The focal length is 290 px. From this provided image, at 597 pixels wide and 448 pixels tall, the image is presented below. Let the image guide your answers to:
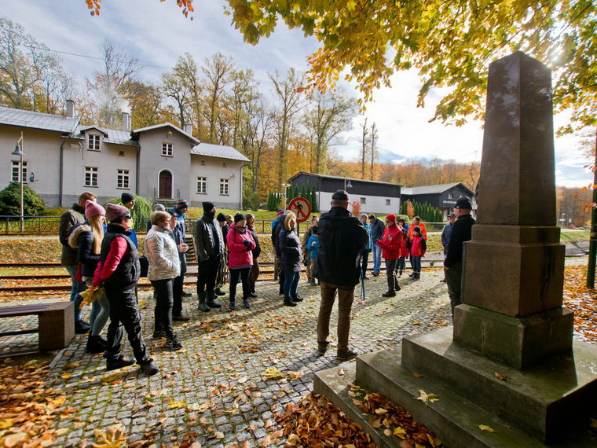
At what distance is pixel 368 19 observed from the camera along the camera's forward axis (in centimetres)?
380

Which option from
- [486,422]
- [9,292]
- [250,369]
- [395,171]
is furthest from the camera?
[395,171]

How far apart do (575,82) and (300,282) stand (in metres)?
7.50

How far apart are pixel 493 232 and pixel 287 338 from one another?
331cm

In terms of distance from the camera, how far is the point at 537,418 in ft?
6.18

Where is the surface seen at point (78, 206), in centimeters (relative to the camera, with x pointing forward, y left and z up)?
(492, 376, 30)

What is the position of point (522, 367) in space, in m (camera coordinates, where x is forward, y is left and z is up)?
(2.26, -1.74, -1.11)

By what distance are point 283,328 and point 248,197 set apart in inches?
1296

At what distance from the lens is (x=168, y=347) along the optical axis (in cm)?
425

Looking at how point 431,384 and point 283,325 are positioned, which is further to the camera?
point 283,325

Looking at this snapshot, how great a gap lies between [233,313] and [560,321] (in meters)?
5.01

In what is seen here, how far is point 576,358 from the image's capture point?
8.11ft

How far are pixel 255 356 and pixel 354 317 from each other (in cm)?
236

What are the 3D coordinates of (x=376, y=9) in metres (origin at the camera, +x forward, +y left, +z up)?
(3.78, -1.02, 2.80)

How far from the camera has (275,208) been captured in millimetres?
33519

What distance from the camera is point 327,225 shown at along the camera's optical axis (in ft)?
13.5

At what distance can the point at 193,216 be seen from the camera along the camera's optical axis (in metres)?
22.9

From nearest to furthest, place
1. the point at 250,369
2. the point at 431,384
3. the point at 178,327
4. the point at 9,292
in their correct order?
the point at 431,384 < the point at 250,369 < the point at 178,327 < the point at 9,292

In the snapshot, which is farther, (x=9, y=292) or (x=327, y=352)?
(x=9, y=292)

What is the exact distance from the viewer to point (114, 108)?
33057 mm

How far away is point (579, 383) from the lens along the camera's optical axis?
6.87 feet

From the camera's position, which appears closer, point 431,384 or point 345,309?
point 431,384

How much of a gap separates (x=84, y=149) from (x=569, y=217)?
9586cm
